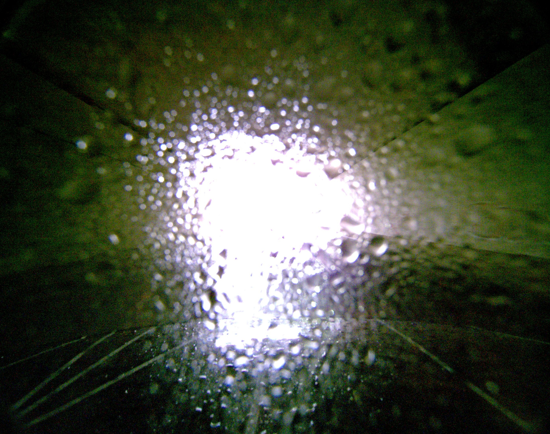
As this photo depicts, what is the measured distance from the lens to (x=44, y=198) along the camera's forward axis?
5.46 m

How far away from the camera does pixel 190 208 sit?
48.1 ft

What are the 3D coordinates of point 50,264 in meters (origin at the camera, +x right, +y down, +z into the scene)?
(-6.50, 1.31, 5.57)

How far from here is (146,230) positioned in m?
9.68

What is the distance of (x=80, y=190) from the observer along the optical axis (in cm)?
643

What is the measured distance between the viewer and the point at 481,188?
7002mm

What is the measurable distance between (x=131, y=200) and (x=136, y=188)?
682mm

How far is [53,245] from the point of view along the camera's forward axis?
5.64 m

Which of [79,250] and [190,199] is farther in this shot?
[190,199]

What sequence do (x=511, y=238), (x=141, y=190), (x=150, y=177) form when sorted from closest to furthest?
(x=511, y=238) → (x=141, y=190) → (x=150, y=177)

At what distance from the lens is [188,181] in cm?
1437

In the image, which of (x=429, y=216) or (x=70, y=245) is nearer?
(x=70, y=245)

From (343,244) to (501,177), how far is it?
6.70 metres

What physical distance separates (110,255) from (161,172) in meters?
5.35

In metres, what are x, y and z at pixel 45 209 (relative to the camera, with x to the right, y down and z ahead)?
(-6.53, -0.27, 5.46)

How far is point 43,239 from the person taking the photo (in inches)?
213

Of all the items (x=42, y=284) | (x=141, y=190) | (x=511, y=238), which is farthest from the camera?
(x=141, y=190)

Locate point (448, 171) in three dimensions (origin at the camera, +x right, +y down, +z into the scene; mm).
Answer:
(7440, -2048, 8318)

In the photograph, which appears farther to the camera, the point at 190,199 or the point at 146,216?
the point at 190,199

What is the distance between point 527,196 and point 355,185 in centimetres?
1292

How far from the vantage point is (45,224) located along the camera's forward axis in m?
5.48

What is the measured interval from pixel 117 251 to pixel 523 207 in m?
14.2

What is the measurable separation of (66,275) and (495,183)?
13.6 meters
